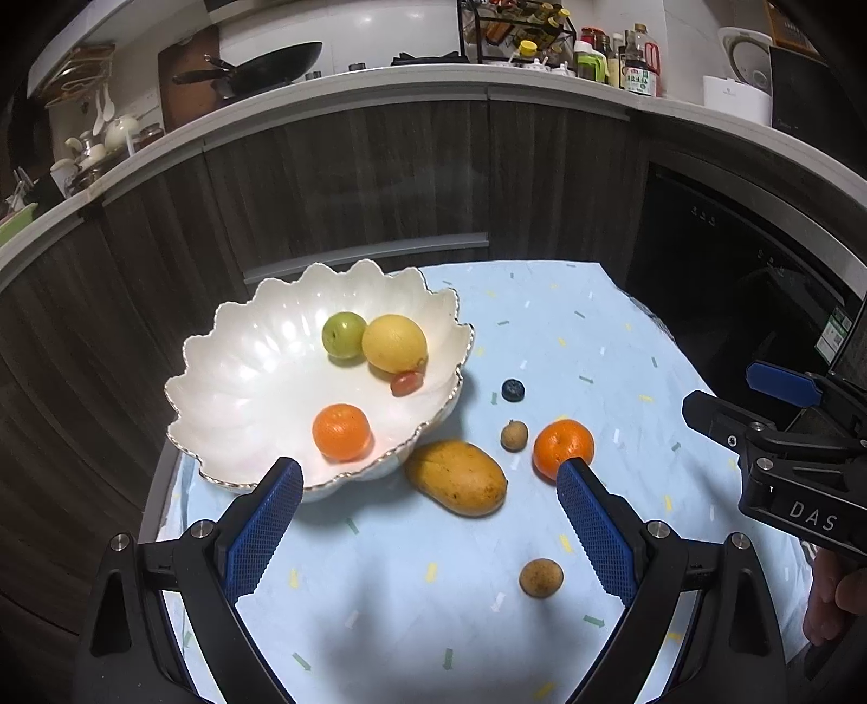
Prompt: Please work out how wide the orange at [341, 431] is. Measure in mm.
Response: Approx. 44 mm

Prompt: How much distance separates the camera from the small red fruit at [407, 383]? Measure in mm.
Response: Approx. 298 mm

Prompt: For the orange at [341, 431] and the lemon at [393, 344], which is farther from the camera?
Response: The lemon

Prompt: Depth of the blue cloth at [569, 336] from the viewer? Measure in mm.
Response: Approx. 357 mm

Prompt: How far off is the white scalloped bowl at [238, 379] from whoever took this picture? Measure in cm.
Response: Approx. 31.0 cm

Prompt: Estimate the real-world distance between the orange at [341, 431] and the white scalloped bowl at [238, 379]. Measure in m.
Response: Approx. 0.159 m

